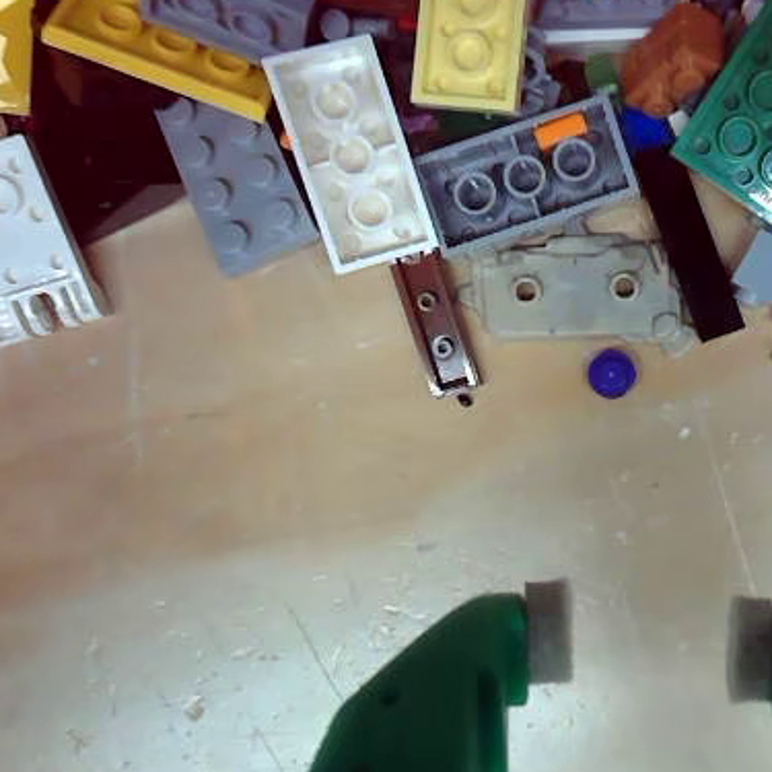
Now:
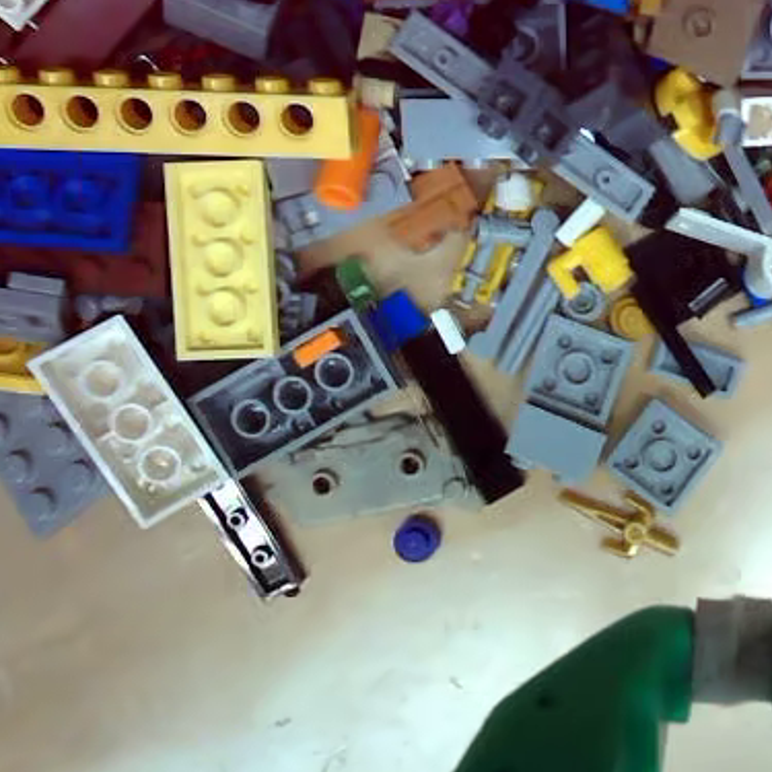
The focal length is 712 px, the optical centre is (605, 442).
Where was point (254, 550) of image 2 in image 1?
[438, 340]
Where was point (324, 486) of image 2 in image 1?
[527, 293]
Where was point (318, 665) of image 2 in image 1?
[477, 494]
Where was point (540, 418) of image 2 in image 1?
out of view
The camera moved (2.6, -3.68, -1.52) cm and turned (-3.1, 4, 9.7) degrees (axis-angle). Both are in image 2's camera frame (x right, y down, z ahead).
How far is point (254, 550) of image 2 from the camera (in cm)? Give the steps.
Same point in image 1: (438, 340)
Lens distortion: small
Corrected for the turn = (438, 340) rotated by (3.1, -4, -9.7) degrees = (365, 333)
Disparity in y = 333 − 550 = -217 px
Pixels from centre = 333 − 442 = -109 px
Depth = (focal length × move down − pixels from centre × move ahead) ÷ disparity = (712 × (-3.68) − (-109) × (-1.52)) ÷ (-217) = (-2620.16 − 165.68) ÷ (-217) = -2785.84 ÷ (-217) = 12.8 cm
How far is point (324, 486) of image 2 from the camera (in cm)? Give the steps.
Same point in image 1: (527, 293)
Lens distortion: small
Corrected for the turn = (527, 293) rotated by (3.1, -4, -9.7) degrees = (447, 270)
Disparity in y = 270 − 486 = -216 px
Pixels from centre = 270 − 442 = -172 px
Depth = (focal length × move down − pixels from centre × move ahead) ÷ disparity = (712 × (-3.68) − (-172) × (-1.52)) ÷ (-216) = (-2620.16 − 261.44) ÷ (-216) = -2881.6 ÷ (-216) = 13.3 cm
